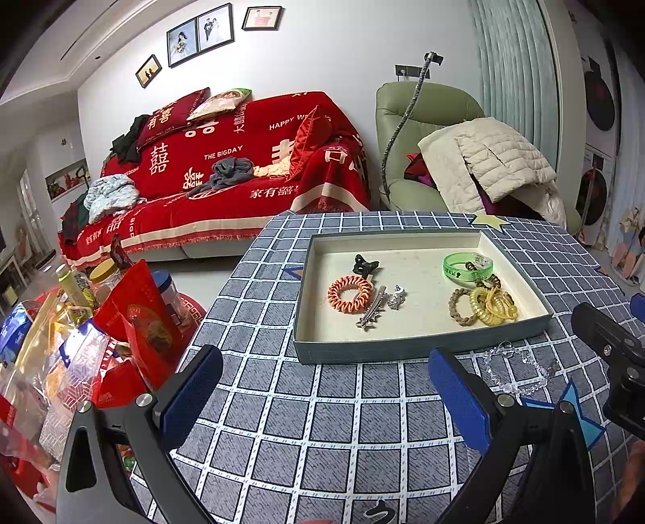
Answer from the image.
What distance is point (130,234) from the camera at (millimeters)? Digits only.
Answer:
1204
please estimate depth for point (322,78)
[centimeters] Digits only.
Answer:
137.3
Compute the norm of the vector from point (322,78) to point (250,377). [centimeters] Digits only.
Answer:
190.1
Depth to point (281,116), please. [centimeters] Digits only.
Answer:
137.1
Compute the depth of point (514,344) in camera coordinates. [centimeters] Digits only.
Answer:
21.0
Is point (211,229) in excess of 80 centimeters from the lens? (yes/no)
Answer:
yes
